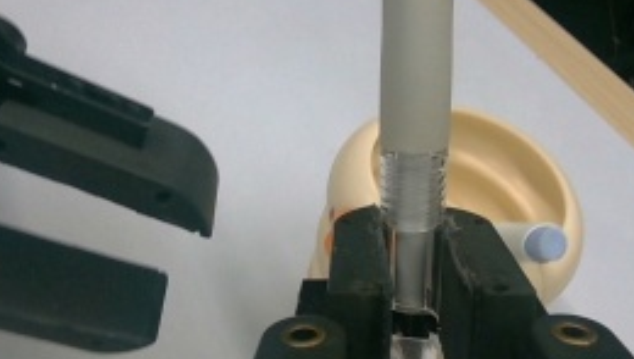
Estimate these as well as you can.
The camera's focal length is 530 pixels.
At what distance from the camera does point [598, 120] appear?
40.1 cm, roughly.
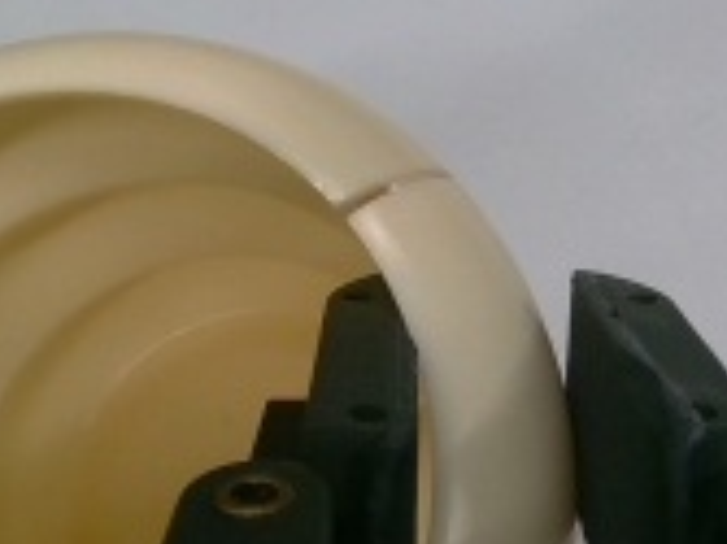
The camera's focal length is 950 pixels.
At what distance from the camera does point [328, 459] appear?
7.7 cm, roughly.
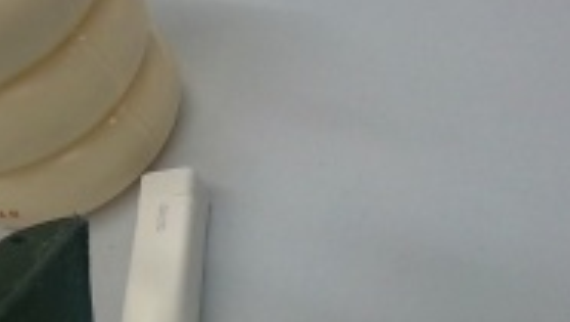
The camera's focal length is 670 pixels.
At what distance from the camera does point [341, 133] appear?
24.1 cm, roughly.
